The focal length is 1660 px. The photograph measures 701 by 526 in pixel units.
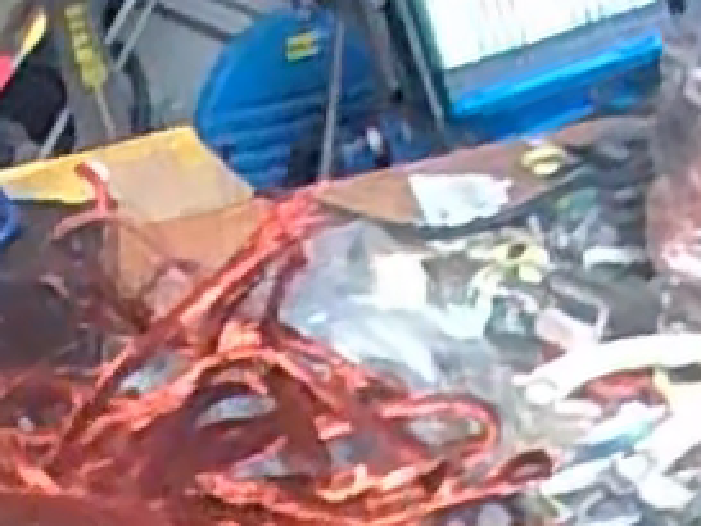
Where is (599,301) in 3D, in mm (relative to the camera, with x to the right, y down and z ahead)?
(95, 15, 661)

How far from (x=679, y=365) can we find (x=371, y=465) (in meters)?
0.164

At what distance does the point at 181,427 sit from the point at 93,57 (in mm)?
1049

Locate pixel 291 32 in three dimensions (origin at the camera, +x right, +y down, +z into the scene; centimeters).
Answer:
(-7.4, -28.6, 207.2)

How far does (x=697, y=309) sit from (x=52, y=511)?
0.962 feet

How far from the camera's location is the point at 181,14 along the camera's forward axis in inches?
81.31

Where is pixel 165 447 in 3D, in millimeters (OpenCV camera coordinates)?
(-59, 60, 531)

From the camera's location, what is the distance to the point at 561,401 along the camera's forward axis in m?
0.607

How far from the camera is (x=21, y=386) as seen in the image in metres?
0.566

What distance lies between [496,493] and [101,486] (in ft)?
0.400

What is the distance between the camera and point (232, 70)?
206.7 cm

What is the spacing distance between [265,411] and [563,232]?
25.4 cm

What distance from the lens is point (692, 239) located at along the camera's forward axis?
0.680 m

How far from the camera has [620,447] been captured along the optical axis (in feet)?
1.959

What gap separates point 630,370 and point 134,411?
201 mm

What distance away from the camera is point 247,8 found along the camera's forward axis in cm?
206.8

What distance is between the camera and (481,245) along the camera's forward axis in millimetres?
759

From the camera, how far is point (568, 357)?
0.626 meters
